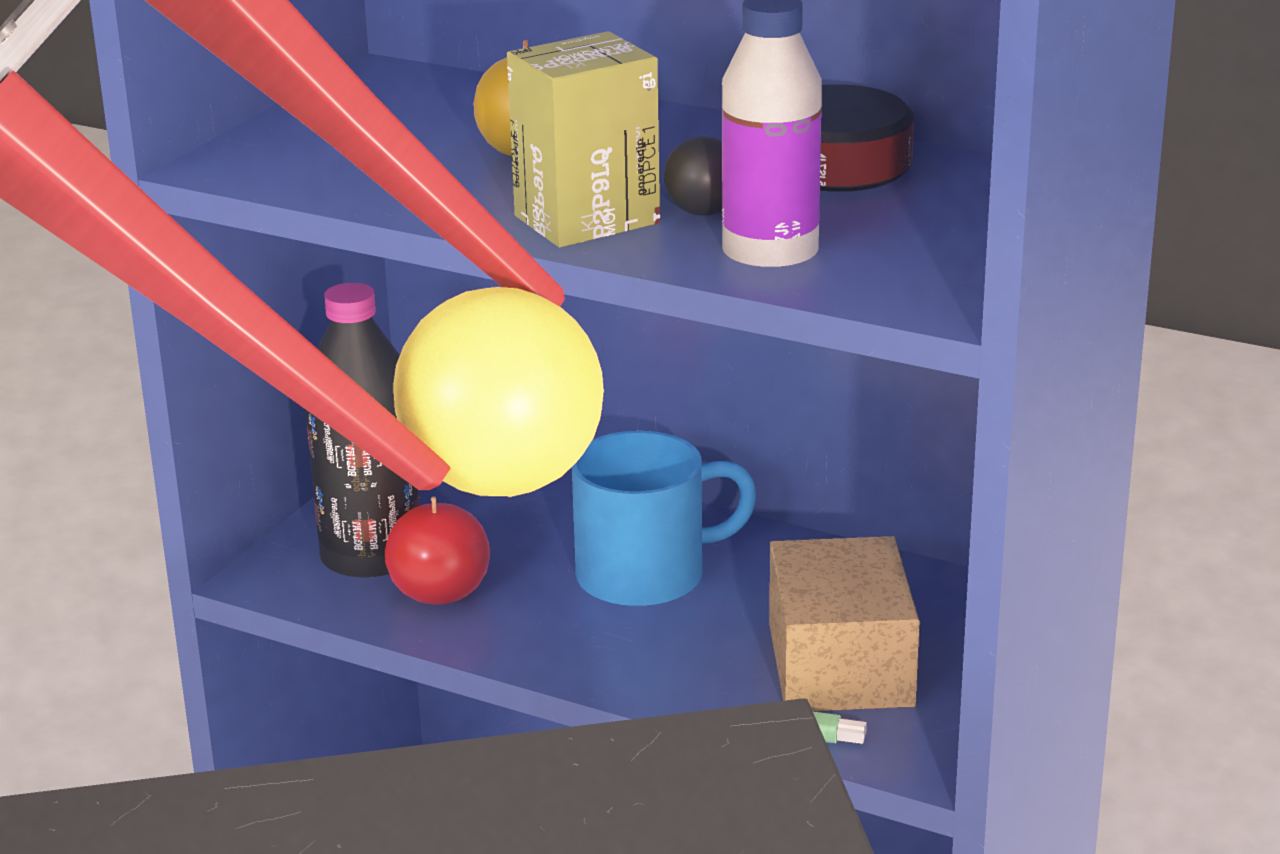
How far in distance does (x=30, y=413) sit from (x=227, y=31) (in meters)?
2.550

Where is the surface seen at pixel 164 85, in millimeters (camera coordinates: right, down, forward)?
(-272, -195, 1323)

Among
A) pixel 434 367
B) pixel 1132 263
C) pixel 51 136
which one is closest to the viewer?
pixel 51 136

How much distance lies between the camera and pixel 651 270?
1196 millimetres

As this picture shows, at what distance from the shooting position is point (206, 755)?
151.2 centimetres

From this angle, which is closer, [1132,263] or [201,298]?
[201,298]

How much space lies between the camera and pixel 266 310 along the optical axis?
44.4 centimetres

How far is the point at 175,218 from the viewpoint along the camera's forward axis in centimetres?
135.8

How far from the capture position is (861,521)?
1485 millimetres

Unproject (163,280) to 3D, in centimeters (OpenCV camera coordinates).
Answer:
(-9.0, -2.8, 43.6)

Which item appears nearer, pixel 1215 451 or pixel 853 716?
pixel 853 716

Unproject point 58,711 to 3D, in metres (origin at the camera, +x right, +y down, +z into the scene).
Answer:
(-0.588, 0.288, 2.338)

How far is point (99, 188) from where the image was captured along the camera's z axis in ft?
1.403

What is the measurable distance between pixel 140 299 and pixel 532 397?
3.111 ft

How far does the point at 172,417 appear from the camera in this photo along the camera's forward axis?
4.576 ft

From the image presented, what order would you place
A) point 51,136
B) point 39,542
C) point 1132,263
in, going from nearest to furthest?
point 51,136
point 1132,263
point 39,542

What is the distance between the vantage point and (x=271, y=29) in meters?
0.455

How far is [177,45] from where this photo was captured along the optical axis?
4.352 ft

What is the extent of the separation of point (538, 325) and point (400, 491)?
99.9cm

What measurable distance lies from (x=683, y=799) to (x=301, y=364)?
1.459 feet

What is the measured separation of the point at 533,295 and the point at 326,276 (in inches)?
41.93

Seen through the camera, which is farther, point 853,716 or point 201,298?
point 853,716

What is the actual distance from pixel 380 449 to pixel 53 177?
3.21 inches
